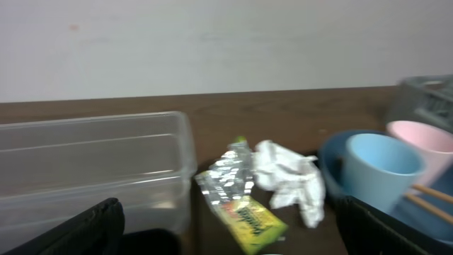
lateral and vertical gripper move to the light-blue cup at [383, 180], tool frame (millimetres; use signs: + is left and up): (-162, -81)
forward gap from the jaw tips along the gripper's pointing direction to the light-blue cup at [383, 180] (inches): 4.7
